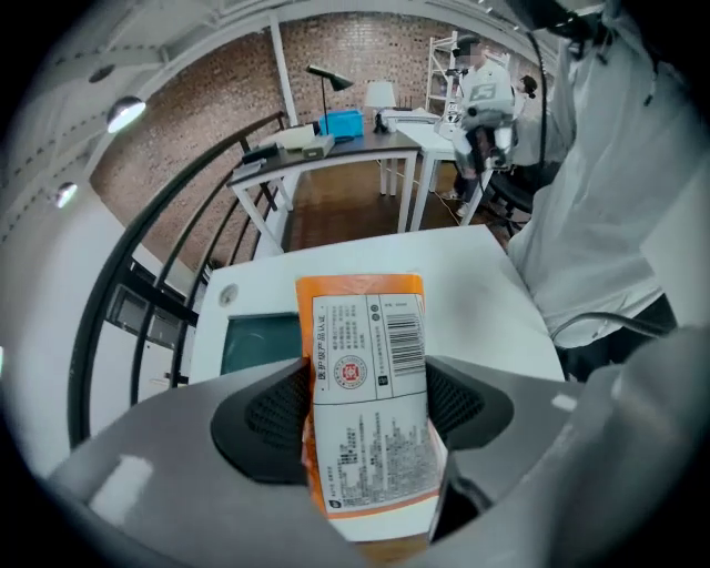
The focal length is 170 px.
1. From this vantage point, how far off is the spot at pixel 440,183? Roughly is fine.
The image puts the spot at pixel 440,183 at a depth of 64 inches.
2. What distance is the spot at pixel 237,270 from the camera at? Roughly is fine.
Measured from the camera, the spot at pixel 237,270 is 16 inches away.
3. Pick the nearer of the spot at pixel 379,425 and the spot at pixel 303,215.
Out of the spot at pixel 379,425 and the spot at pixel 303,215, closest to the camera is the spot at pixel 379,425.
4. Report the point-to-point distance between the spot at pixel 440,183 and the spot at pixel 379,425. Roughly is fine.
The Euclidean distance from the spot at pixel 440,183 to the spot at pixel 379,425 measures 86 inches.
